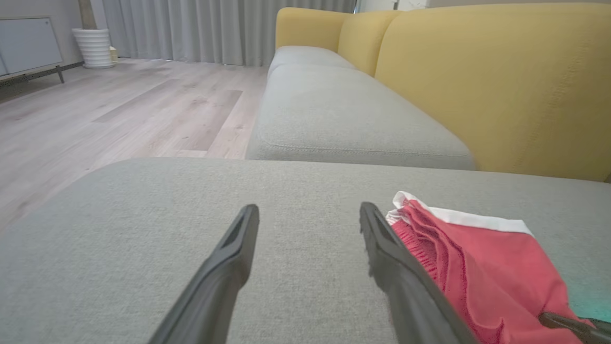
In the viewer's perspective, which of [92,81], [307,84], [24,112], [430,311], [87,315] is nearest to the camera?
[430,311]

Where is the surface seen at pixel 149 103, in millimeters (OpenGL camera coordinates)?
(-1087, 478, -1797)

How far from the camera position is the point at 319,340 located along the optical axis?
6.66 inches

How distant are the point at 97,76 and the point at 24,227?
9.316 feet

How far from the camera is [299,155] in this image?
1.817 ft

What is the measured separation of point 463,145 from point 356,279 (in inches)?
22.90

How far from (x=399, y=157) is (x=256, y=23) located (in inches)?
132.44

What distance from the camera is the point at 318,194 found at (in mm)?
324

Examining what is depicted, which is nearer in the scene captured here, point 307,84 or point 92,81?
point 307,84

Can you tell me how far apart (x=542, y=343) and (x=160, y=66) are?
3.600 metres

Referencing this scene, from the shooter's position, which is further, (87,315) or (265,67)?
(265,67)

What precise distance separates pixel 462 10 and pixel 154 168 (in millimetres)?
1028

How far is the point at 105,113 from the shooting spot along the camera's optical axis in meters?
1.560

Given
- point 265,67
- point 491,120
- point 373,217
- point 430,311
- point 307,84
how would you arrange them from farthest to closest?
point 265,67
point 307,84
point 491,120
point 373,217
point 430,311

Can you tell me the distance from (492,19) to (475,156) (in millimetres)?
375

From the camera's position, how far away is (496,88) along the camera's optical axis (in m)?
0.626

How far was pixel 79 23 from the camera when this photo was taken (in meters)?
2.595

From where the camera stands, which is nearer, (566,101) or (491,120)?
(566,101)

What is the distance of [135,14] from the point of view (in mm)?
3144

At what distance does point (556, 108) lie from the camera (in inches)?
19.86

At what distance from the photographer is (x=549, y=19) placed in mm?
530

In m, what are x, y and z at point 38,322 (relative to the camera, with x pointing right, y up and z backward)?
(-0.193, -0.108, -0.167)

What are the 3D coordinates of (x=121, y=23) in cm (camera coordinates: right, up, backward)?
(-225.6, 182.9, -317.2)
